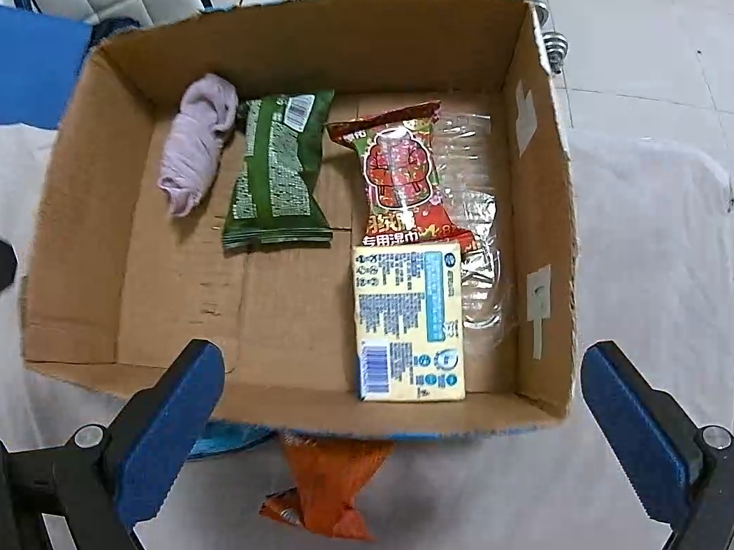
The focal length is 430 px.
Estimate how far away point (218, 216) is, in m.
0.31
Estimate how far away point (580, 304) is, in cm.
28.3
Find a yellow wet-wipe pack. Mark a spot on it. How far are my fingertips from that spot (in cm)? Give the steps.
Where the fingertips would meet: at (408, 339), depth ~ 12.9 cm
Yellow wet-wipe pack: at (408, 320), depth ~ 22.5 cm
Ahead = object depth - fingertip depth = 22.5 - 12.9 = 9.6 cm
Right of the fingertips ~ 0.1 cm
Down from the fingertips ~ 1.6 cm
Total distance = sqrt(ahead**2 + right**2 + down**2) = sqrt(9.6**2 + 0.1**2 + 1.6**2) = 9.7 cm
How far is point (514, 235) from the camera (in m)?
0.29
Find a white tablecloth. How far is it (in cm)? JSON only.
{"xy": [649, 236], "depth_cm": 29.7}
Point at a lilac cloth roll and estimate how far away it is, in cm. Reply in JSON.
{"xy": [195, 152], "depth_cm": 28.0}
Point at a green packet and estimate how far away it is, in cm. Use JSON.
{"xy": [279, 173], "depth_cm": 27.3}
